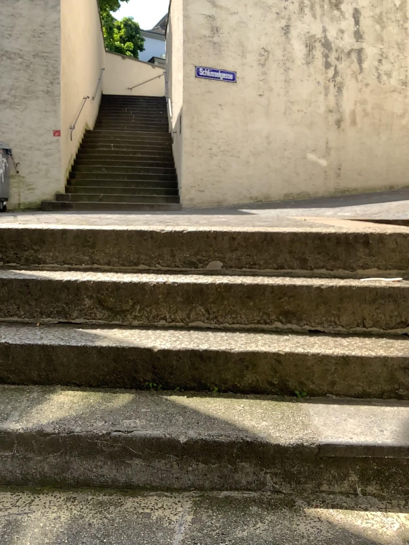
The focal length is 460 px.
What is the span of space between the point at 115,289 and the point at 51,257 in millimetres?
443

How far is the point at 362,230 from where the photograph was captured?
6.25 feet

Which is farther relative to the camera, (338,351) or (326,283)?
(326,283)

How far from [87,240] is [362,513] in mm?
1461

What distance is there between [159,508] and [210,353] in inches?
19.0

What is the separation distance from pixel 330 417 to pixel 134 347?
64 centimetres

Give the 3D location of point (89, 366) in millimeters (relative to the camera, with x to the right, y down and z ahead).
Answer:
(-381, 313, 1504)

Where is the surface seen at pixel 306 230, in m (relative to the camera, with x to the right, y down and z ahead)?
(0.43, -0.17, 1.92)

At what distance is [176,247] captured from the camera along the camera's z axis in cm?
198

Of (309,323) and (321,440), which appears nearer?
(321,440)

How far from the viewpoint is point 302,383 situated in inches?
57.4

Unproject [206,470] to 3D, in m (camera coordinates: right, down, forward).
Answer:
(0.00, 0.53, 1.22)

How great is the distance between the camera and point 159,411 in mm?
1331

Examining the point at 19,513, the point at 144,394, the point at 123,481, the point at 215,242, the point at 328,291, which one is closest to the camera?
the point at 19,513

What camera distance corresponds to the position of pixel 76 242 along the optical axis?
2.02 metres

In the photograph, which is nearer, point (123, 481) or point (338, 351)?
point (123, 481)

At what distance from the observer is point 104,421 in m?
1.27

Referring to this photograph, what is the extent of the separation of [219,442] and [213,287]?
66 centimetres

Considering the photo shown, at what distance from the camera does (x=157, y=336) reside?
62.6 inches

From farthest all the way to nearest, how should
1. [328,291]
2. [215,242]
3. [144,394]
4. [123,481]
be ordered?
[215,242]
[328,291]
[144,394]
[123,481]

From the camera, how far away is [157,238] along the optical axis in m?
1.99

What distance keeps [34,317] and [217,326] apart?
710 millimetres

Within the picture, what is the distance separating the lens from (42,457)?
123 centimetres
